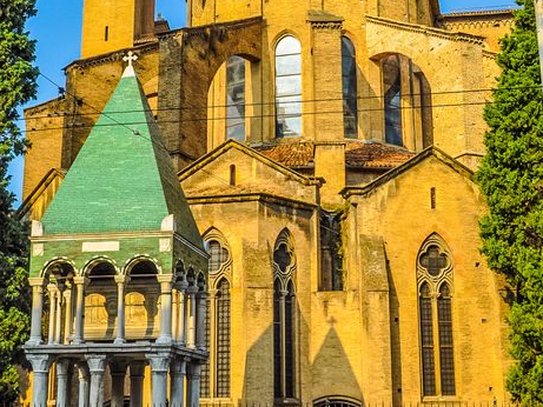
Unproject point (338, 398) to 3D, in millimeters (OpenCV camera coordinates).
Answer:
(1879, 5417, 24633)

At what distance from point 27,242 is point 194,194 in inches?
290

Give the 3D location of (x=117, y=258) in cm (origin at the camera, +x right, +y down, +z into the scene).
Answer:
(-281, 99, 1625)

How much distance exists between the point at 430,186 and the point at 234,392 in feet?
27.0

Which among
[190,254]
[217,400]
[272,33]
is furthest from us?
[272,33]

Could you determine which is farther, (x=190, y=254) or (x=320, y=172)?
(x=320, y=172)

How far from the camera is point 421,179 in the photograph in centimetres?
2598

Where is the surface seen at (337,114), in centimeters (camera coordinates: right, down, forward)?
(219, -294, 2891)

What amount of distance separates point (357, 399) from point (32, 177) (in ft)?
48.4

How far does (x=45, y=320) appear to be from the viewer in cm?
2173

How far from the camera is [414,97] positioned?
3537 cm

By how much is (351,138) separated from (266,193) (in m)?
8.66

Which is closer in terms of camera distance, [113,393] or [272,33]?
[113,393]

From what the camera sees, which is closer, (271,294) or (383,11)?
(271,294)

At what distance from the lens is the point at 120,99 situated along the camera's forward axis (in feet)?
58.4

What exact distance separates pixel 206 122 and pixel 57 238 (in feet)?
54.4

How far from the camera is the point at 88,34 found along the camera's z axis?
130 feet

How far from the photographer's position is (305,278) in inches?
1019

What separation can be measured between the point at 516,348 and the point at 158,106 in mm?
14678

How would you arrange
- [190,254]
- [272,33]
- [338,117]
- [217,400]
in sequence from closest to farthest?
1. [190,254]
2. [217,400]
3. [338,117]
4. [272,33]

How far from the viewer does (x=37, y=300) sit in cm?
1659

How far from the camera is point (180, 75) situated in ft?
96.6

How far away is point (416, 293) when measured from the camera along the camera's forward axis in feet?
83.4
